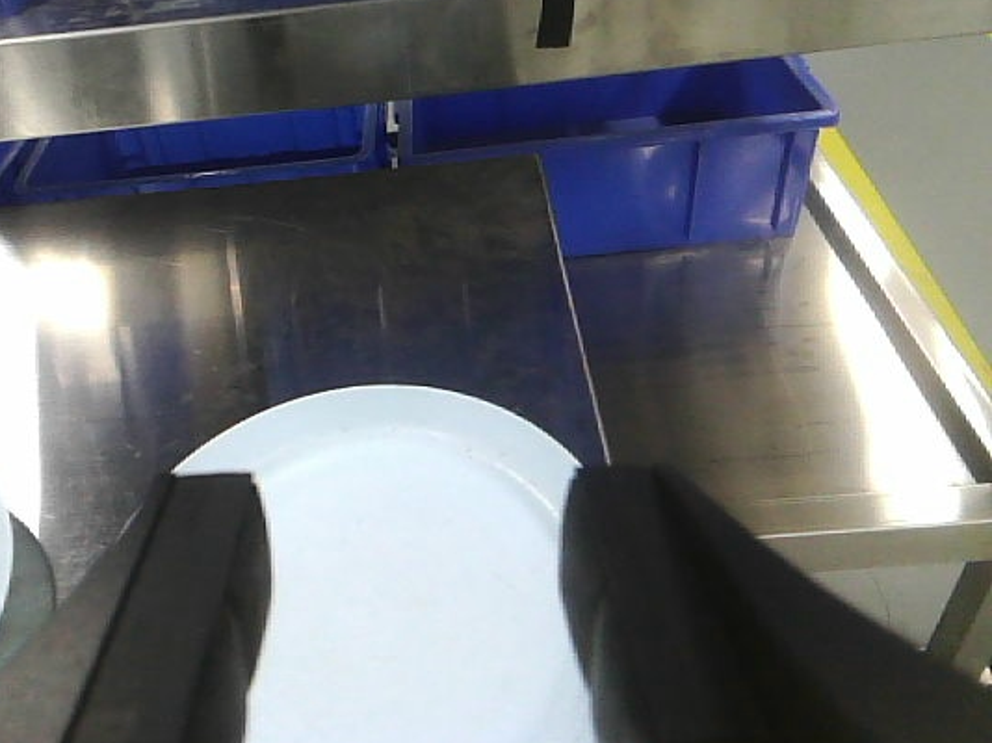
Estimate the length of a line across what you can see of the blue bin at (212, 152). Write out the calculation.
Real span ≈ 44.5 cm
Edges: (19, 172), (383, 136)
Span in pixels = sqrt((383 - 19)^2 + (172 - 136)^2) = 366 px
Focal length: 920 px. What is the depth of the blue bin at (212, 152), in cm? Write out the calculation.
Distance = focal length * real span / span in pixels = 920 * 44.5 / 366 = 111.9 cm
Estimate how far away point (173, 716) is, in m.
0.075
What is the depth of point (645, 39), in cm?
49.8
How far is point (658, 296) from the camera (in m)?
1.052
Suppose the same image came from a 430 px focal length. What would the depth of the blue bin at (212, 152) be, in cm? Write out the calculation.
Distance = focal length * real span / span in pixels = 430 * 44.5 / 366 = 52.3 cm
